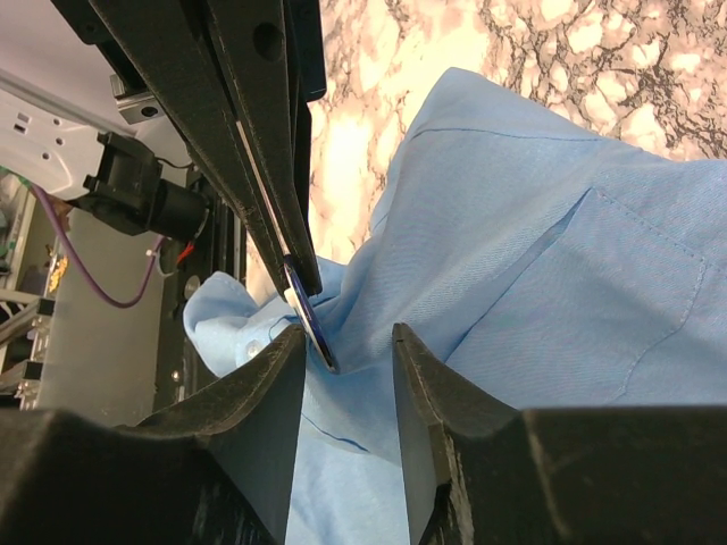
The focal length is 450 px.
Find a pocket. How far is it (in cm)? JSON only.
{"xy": [611, 288], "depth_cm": 15.9}
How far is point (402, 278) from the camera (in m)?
0.17
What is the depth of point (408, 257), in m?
0.18
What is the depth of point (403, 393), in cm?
10.3
